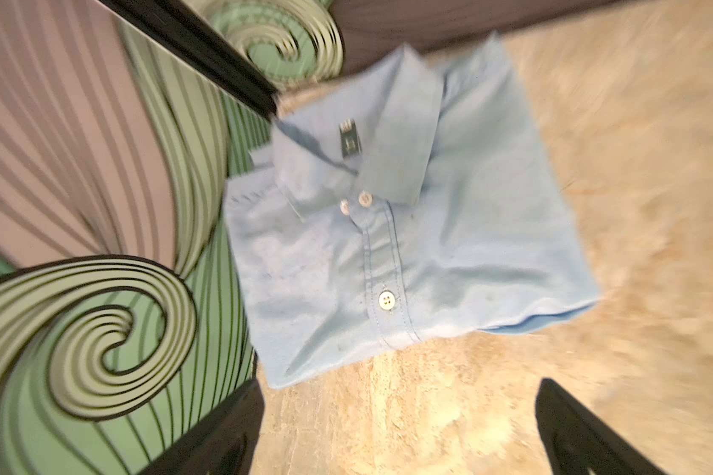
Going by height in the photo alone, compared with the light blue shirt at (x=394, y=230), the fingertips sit lower.
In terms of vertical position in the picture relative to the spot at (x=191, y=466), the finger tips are further up.
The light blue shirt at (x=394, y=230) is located 13.0cm from the end effector's fingertips.
